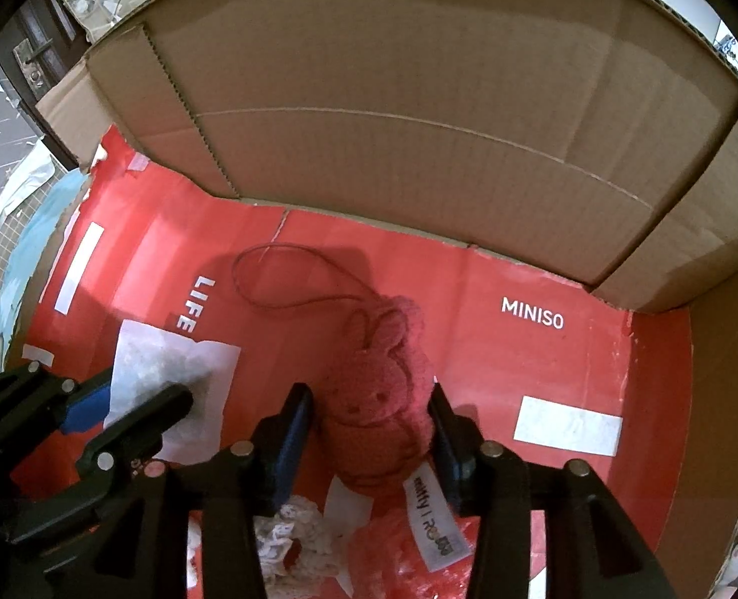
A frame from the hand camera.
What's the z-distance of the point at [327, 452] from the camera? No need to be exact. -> About 4in.
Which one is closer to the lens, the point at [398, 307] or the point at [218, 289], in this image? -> The point at [398, 307].
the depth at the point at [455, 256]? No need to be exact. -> About 6in.
